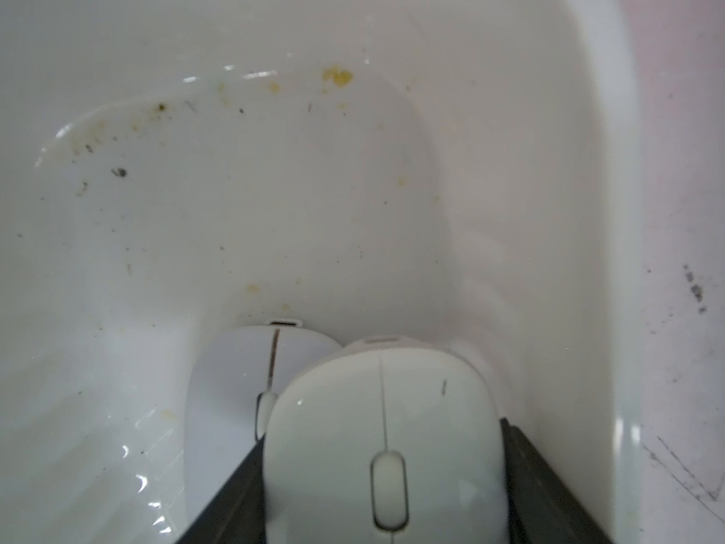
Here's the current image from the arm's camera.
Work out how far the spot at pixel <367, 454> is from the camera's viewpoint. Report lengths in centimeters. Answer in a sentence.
The camera sees the spot at pixel <367, 454> at a depth of 7.4 cm.
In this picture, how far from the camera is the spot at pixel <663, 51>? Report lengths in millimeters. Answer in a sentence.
The camera is separated from the spot at pixel <663, 51> by 90 mm.
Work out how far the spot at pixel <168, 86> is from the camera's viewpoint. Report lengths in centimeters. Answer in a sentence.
Looking through the camera, the spot at pixel <168, 86> is about 9.7 cm away.
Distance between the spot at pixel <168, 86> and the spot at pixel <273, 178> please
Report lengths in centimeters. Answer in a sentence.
The spot at pixel <168, 86> and the spot at pixel <273, 178> sit about 3.6 cm from each other.
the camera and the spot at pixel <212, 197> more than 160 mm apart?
No.
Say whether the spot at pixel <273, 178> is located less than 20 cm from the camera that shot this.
Yes.
